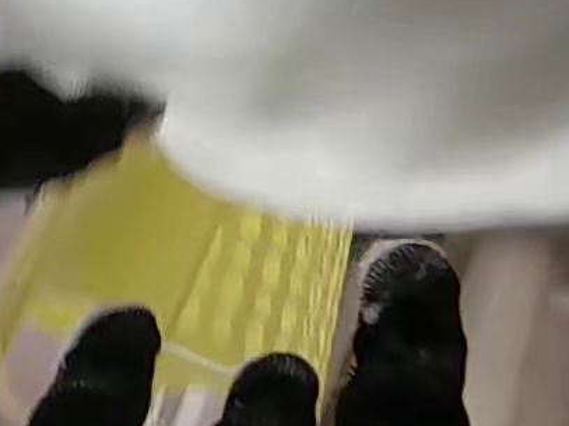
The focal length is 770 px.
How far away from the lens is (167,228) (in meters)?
0.374

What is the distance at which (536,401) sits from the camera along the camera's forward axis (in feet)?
1.679

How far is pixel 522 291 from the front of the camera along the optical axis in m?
0.549

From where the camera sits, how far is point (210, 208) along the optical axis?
0.384 meters

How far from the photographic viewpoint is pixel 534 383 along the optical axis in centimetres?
51.7
